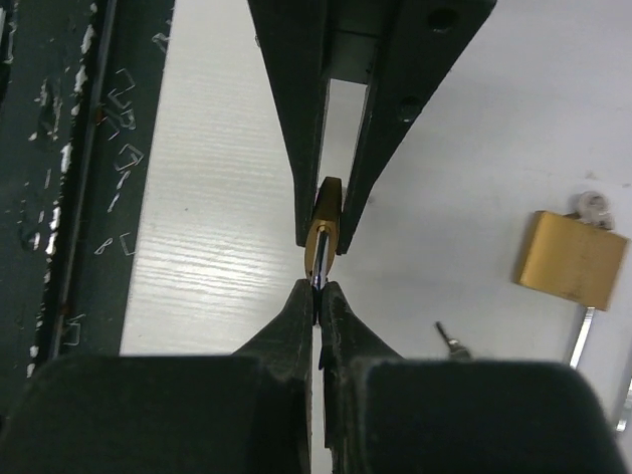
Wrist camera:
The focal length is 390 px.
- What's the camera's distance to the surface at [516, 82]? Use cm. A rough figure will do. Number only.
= 24
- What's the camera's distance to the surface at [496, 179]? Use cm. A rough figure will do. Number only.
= 24
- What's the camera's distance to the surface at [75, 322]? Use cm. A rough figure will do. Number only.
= 24
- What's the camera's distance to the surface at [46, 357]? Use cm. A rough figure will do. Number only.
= 22
